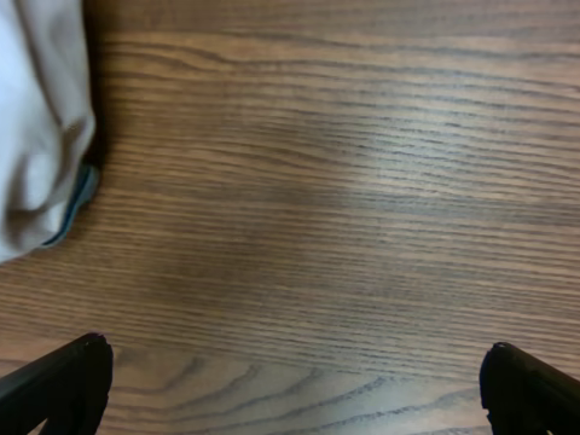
What's the camera depth reading for the surface at <334, 23>? Roughly is fine.
=> Somewhere near 18 cm.
How far back from the lens is the surface at <249, 40>? Roughly is fine.
=> Looks like 19 cm.
Which is at a greater distance from the camera, the surface at <255, 349> or the surface at <1, 157>?
=> I think the surface at <255, 349>.
From the viewpoint of this shot, is the surface at <87, 167> under 40 cm away? Return a boolean.
=> True
How much distance lies between the surface at <87, 167> and the surface at <0, 305>, point to point? Roughly is fine.
=> 10 cm
depth from camera for the surface at <406, 349>
Roughly is fine.
=> It's 19 cm away.
